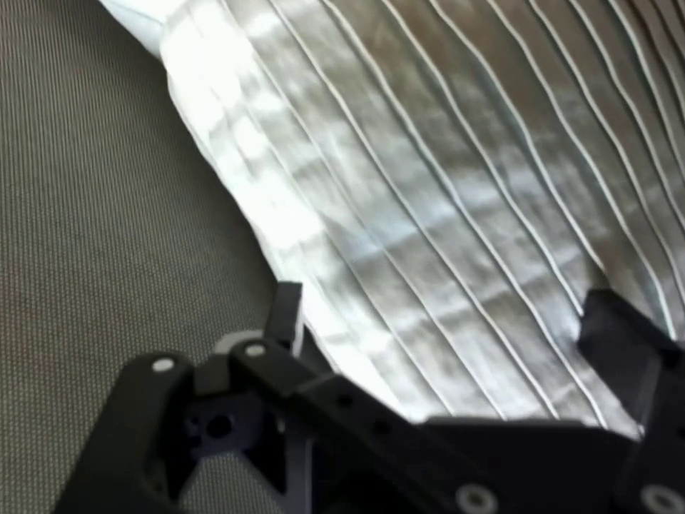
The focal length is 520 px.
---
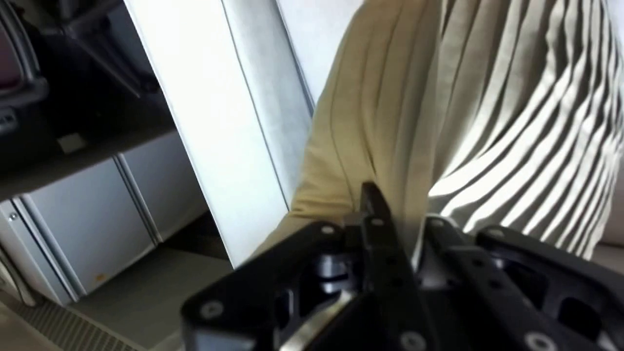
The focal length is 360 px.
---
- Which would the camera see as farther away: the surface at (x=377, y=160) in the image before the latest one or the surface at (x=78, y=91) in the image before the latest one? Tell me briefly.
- I think the surface at (x=78, y=91) in the image before the latest one.
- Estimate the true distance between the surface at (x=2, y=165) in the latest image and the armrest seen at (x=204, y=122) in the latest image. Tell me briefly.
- The distance is about 47 in.
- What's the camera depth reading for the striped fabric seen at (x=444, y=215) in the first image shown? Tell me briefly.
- Looks like 6 in.
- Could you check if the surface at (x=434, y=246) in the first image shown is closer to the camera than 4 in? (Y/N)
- N
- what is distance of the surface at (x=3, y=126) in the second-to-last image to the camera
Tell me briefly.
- Approximately 7 in.
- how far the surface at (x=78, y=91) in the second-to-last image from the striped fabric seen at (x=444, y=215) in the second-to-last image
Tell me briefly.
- approx 6 in
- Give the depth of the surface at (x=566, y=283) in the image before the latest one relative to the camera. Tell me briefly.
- About 7 in.
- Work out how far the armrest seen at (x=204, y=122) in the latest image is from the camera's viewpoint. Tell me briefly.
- The armrest seen at (x=204, y=122) in the latest image sits about 24 in away.
